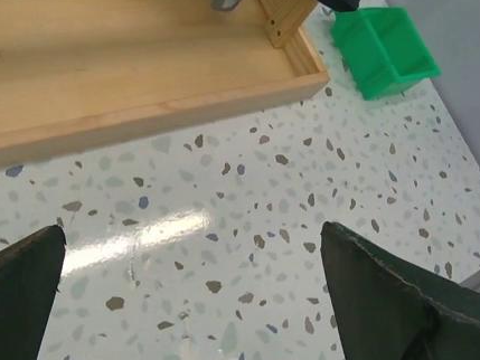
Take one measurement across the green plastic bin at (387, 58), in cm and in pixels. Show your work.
Actual span ≈ 13.7 cm
Opposite edges: (347, 64), (415, 30)
Span in the image = √((415 - 347)² + (64 - 30)²) = 76 px
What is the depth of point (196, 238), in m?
0.525
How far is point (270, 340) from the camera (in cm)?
51.3
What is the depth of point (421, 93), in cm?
83.3
